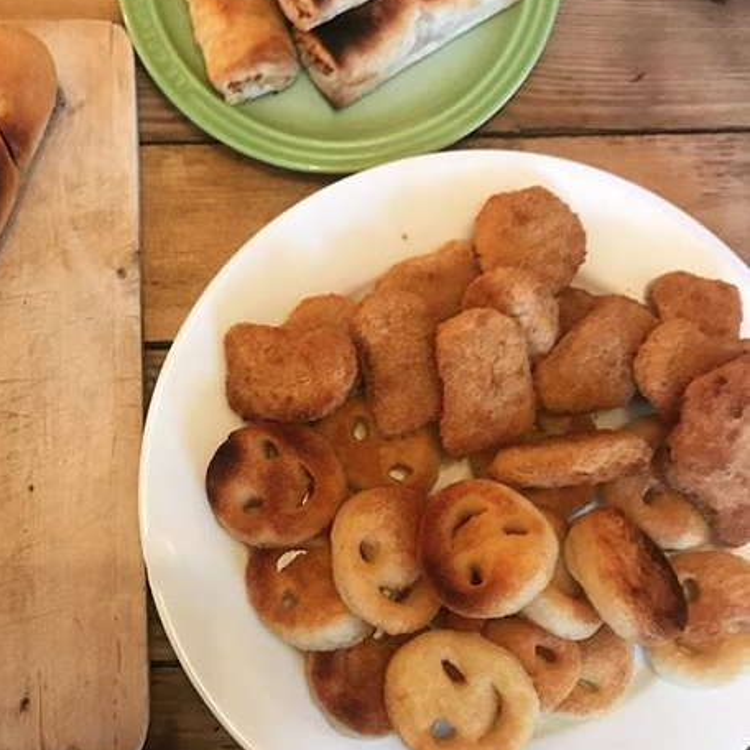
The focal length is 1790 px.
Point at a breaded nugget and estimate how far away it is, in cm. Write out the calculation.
Location: (571, 459)
Endpoints: (489, 469), (650, 449)
Size in pixels = √((650 − 489)² + (469 − 449)²) = 162 px
Real size ≈ 5.3 cm
Depth = focal length × real size ÷ size in pixels = 1790 × 5.3 ÷ 162 = 58.6 cm
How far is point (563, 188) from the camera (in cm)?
62.4
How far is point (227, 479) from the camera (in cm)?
59.4
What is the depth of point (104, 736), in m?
0.62
